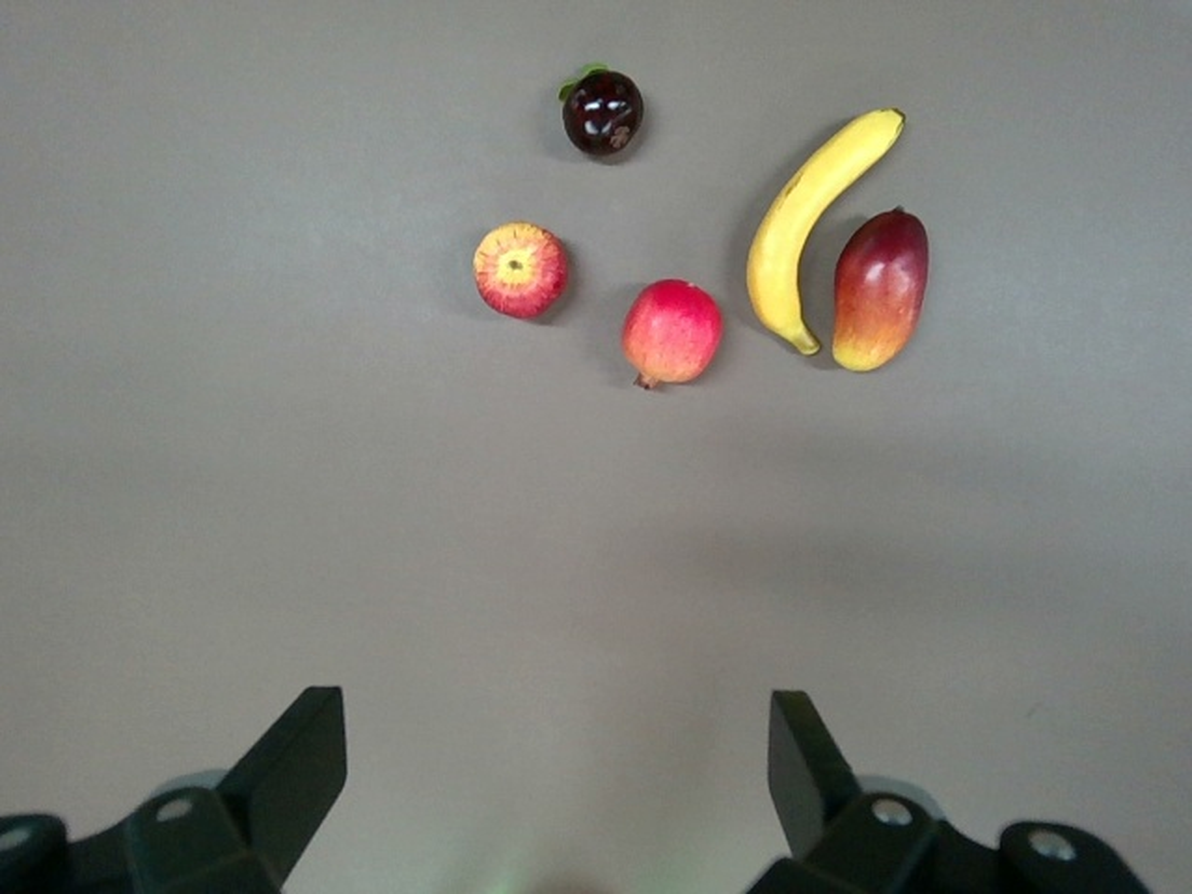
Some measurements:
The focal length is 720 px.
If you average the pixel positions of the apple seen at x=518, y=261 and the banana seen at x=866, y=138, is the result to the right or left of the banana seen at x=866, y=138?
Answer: Left.
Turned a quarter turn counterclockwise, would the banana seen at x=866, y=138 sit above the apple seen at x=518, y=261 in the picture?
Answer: Yes.
